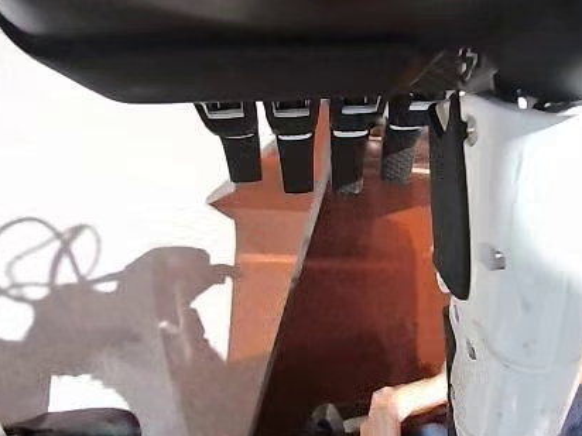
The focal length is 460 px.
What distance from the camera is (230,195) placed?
1.873 ft

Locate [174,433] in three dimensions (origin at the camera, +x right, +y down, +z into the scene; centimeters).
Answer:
(-12.0, 22.4, 47.6)

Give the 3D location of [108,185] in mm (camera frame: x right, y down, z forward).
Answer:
(-207, -37, 528)

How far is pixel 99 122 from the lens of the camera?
21.49 inches

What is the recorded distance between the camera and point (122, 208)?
526 mm

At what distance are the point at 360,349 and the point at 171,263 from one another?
0.252 meters

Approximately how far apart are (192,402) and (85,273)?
179mm

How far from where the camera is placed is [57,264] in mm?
484

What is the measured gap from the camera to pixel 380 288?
0.603m

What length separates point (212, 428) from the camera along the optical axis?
492 millimetres

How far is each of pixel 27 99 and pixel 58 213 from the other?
0.137 m

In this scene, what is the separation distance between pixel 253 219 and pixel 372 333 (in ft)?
0.697

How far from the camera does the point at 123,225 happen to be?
521 mm

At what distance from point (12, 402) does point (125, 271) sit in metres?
0.154

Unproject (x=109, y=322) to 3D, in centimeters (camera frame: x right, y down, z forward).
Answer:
(-18.9, 11.0, 48.6)

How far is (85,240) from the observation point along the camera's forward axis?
50.1 cm

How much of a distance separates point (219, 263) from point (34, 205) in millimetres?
204

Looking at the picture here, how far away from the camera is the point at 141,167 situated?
549mm
